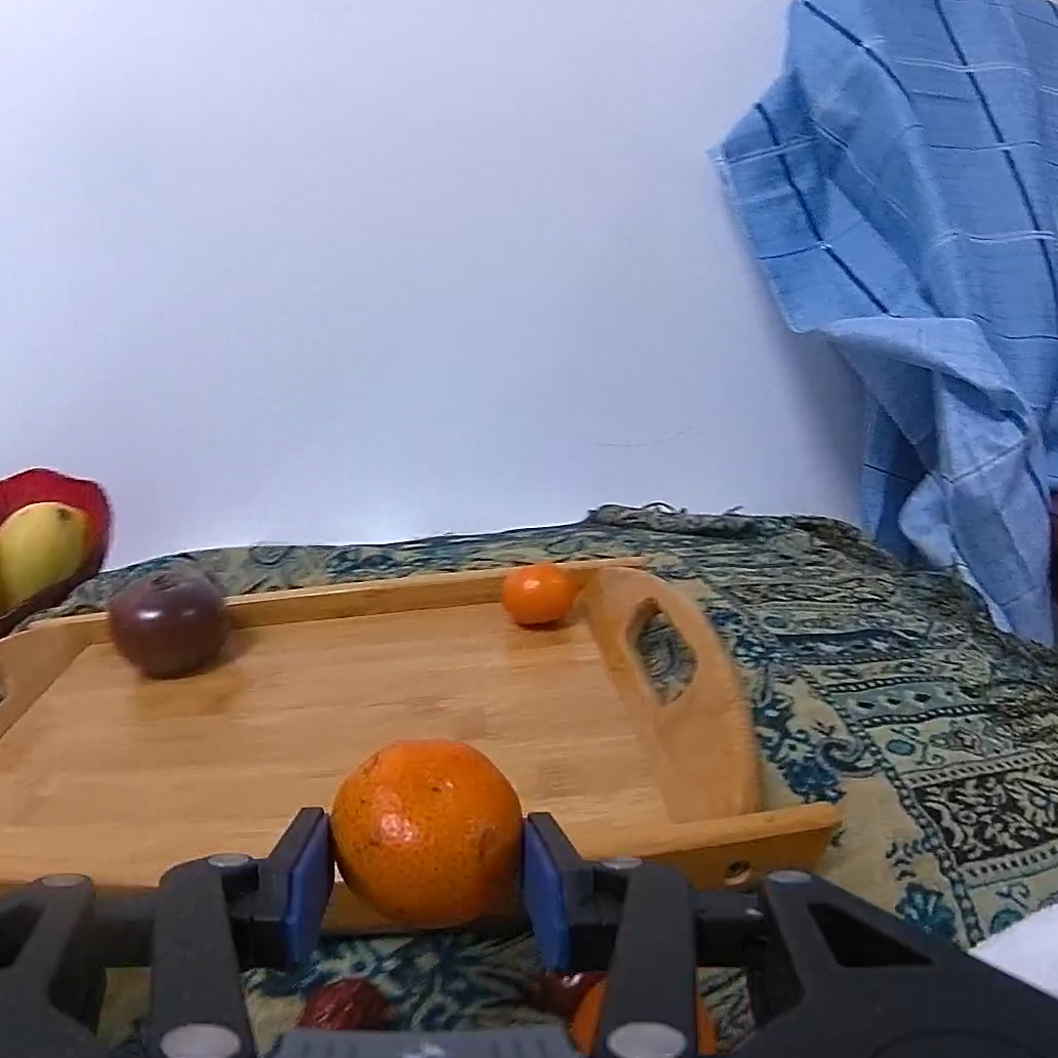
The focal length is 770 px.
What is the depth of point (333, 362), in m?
0.73
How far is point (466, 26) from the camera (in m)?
0.59
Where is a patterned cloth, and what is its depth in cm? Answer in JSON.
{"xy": [990, 785], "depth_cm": 23.3}
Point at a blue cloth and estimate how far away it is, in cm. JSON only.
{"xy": [957, 189], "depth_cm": 49.1}
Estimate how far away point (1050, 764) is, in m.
0.24
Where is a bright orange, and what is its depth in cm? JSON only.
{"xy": [426, 818], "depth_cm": 13.3}
